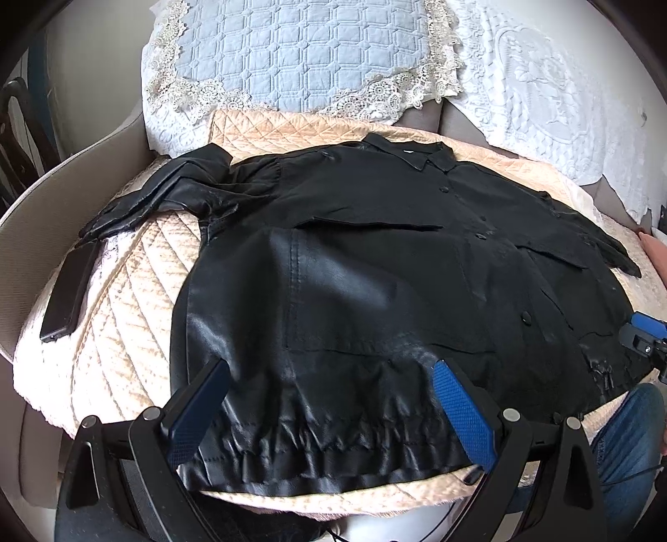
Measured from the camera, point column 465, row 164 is 446 millimeters away.
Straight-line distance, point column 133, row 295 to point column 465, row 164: 598 millimeters.
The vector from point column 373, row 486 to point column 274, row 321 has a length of 130 millimeters.
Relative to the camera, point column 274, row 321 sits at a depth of 175 millimeters.
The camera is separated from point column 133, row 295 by 193 millimeters.
